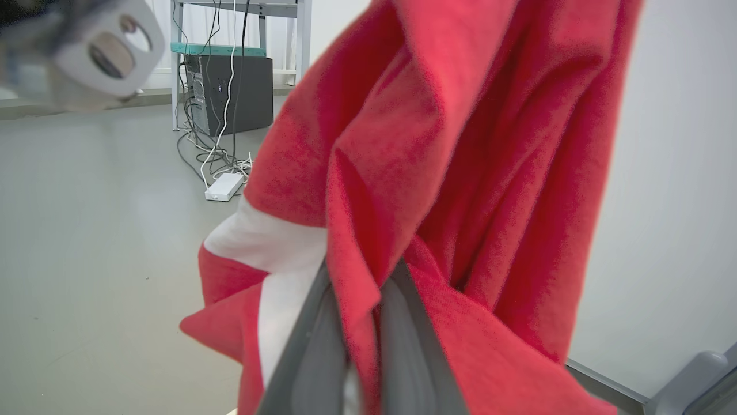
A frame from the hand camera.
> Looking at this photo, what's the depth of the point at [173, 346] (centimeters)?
About 60.8 cm
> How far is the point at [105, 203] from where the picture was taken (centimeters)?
About 103.6 cm
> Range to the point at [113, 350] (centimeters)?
About 57.9 cm
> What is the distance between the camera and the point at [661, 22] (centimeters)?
About 36.5 cm
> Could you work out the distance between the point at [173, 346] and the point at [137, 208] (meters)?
About 0.677 m
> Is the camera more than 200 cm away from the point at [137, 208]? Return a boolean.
False
